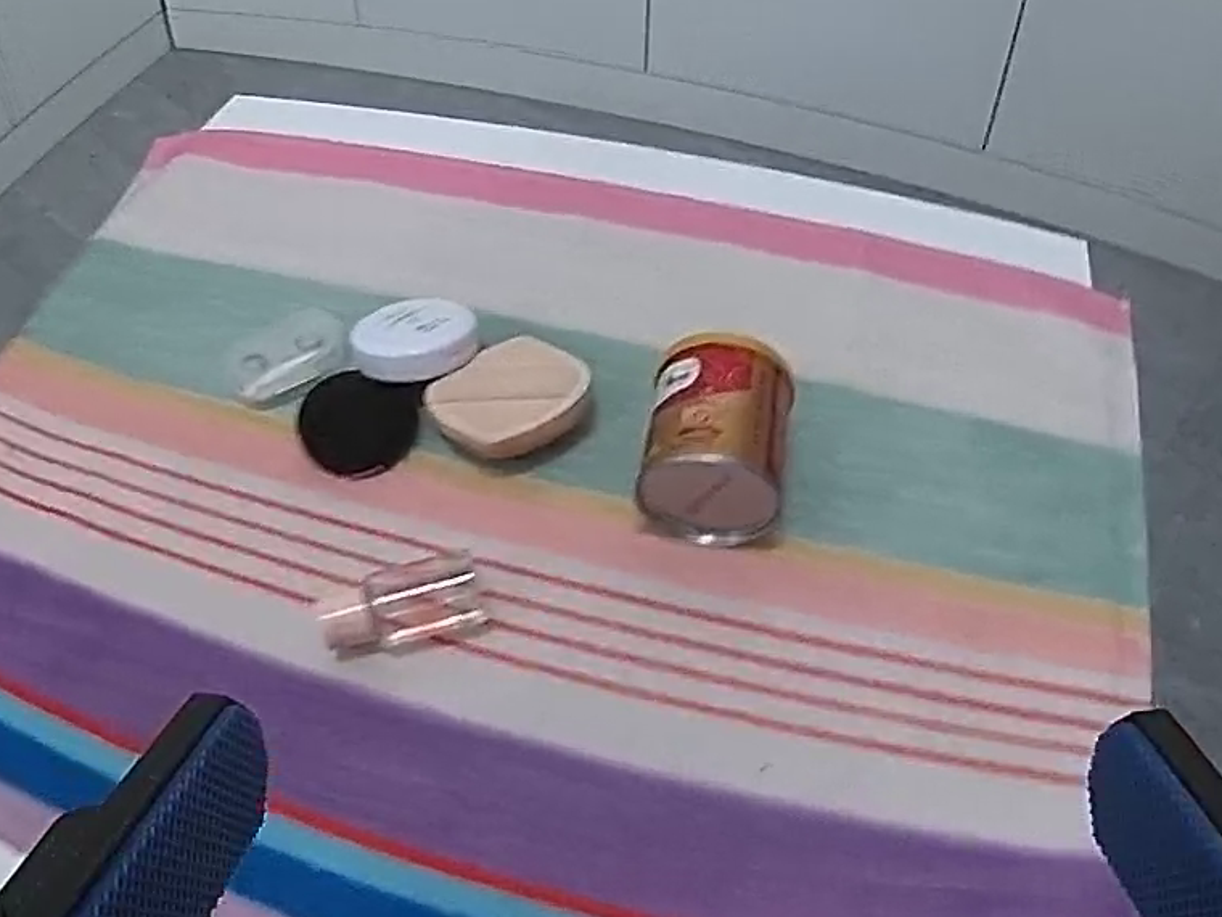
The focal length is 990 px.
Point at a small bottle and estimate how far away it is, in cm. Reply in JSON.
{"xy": [430, 599], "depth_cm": 35.3}
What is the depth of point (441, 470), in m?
0.400
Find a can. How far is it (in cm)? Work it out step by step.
Position in the image: (716, 402)
Opposite edges: (703, 542), (725, 333)
Size in the image = √((725 - 703)² + (542 - 333)²) = 210 px
Real size ≈ 8.0 cm
Distance from the camera = focal length · real size / size in the image = 990 · 8.0 / 210 = 37.7 cm
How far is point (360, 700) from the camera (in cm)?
33.2
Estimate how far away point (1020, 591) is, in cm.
37.4
